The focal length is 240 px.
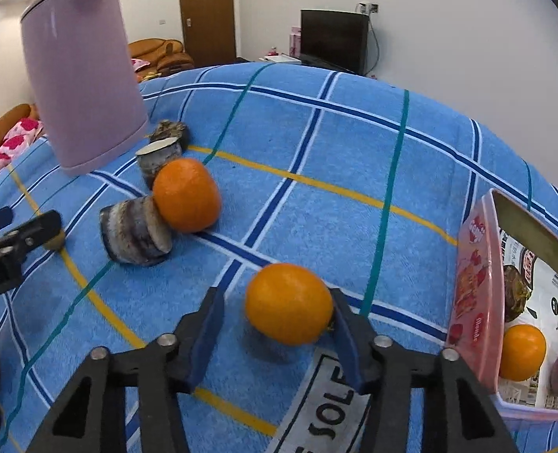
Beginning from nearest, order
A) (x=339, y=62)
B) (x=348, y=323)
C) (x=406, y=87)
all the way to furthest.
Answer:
(x=348, y=323)
(x=406, y=87)
(x=339, y=62)

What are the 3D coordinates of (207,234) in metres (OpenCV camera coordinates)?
(-0.046, 0.005, 0.152)

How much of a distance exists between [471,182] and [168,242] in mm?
245

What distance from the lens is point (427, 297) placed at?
0.406ft

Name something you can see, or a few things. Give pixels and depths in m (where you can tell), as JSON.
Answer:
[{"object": "purple jug", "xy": [82, 67]}, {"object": "orange", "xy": [289, 304], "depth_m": 0.092}, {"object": "blue checked cloth", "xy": [310, 212], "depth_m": 0.166}, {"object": "pink tin", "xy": [474, 299], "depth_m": 0.096}, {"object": "striped cylinder", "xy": [136, 236], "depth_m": 0.115}]

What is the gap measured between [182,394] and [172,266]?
0.076m

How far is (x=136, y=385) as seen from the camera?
5.9cm

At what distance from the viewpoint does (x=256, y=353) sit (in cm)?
10.5

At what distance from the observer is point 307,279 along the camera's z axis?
9.8 centimetres

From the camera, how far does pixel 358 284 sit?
0.131m

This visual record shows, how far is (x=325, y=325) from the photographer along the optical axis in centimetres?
9.5

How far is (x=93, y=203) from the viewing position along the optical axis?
17.0 centimetres

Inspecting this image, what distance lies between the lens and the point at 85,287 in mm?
118

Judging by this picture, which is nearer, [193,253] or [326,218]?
[193,253]

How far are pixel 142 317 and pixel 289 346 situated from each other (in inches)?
3.22

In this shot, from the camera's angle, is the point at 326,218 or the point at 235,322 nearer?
the point at 235,322

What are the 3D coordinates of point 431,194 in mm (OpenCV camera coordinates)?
(128, -28, 171)

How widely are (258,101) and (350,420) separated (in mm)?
256
